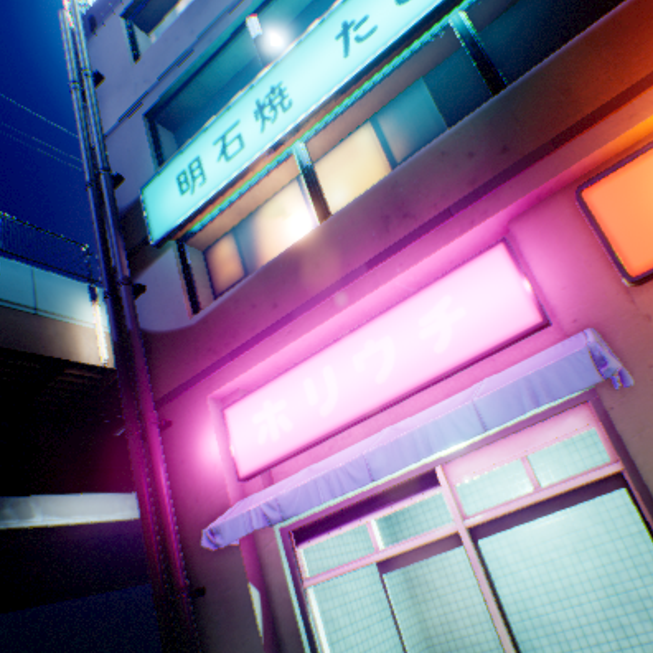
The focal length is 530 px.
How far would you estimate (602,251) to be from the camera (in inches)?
216

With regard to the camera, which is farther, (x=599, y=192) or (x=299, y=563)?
(x=299, y=563)

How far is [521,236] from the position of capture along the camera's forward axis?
6.03m

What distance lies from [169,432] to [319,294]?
3.32 metres

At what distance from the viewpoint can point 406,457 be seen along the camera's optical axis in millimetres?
5253

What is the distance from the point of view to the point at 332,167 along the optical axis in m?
8.44

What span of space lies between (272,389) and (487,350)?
10.1 ft

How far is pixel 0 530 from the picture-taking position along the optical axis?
1855 centimetres

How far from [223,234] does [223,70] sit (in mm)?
3236

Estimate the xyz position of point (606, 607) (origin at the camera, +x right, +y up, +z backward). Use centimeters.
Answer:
(406, -408, -711)

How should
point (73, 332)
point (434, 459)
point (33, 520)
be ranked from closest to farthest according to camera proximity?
point (434, 459) < point (73, 332) < point (33, 520)

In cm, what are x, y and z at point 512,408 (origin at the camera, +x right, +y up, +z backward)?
(173, -77, -477)

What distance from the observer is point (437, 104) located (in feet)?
25.0

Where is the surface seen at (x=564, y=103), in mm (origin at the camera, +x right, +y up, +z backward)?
(2617, 2417, -5828)

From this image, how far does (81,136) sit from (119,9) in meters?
3.21

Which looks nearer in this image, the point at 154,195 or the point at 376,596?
the point at 376,596

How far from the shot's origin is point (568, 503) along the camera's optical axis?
5206 millimetres

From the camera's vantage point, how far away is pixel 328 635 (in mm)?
6776

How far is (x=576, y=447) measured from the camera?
787 centimetres

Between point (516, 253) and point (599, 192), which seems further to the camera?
point (516, 253)

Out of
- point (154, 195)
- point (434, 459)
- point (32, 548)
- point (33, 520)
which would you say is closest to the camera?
point (434, 459)

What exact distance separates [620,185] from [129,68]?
32.5ft

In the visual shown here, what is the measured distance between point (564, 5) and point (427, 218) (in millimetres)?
3283
